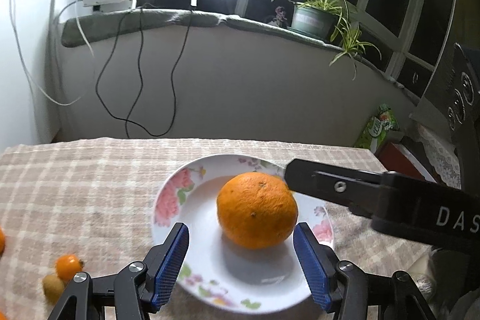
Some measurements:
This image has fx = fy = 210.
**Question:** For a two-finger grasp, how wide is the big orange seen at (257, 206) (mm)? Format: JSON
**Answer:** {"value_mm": 68}

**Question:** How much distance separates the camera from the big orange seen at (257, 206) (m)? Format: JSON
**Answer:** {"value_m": 0.160}

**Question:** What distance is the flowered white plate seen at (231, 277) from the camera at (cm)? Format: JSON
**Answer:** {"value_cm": 16.2}

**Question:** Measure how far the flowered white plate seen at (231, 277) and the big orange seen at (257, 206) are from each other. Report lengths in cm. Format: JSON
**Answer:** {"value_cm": 6.8}

